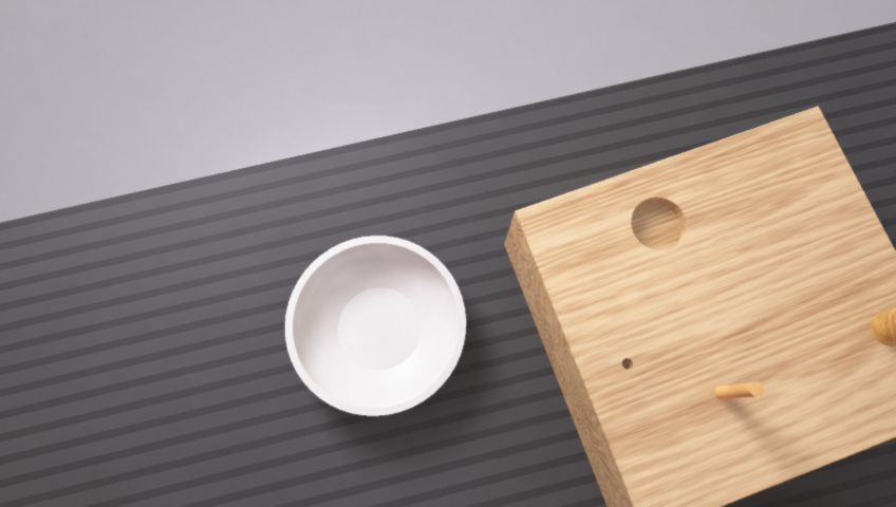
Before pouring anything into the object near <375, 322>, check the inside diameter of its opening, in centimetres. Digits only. 9
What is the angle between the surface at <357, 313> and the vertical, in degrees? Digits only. 90
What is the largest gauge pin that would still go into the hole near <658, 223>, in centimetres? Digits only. 3
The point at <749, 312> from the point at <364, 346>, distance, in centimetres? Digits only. 20
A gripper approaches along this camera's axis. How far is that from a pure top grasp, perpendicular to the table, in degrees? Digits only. 14
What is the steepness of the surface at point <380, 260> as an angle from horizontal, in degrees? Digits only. 39
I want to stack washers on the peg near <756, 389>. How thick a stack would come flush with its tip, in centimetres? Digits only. 4
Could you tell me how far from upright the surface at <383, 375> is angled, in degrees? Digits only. 68
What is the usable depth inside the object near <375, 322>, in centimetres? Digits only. 2
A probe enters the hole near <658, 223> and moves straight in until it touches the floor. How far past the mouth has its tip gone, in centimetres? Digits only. 1
